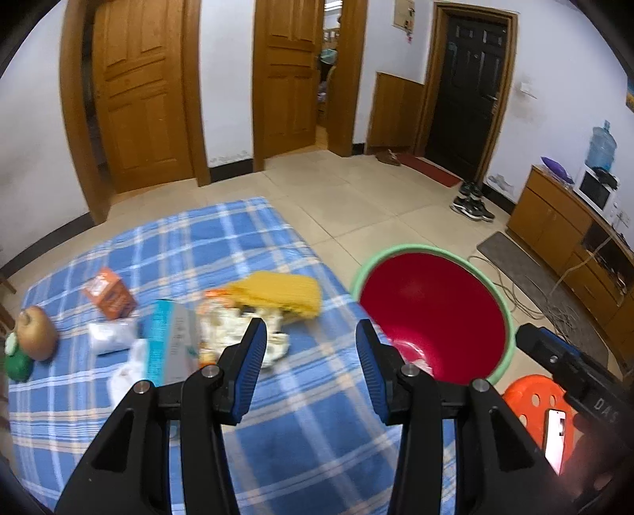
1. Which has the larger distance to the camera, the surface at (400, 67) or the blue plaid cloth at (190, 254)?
surface at (400, 67)
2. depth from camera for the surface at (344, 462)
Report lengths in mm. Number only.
144
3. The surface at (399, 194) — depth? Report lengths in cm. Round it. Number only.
169
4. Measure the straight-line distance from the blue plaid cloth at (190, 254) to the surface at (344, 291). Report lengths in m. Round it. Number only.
0.21
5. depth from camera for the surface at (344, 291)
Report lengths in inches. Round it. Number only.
11
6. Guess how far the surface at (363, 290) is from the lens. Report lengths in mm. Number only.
321
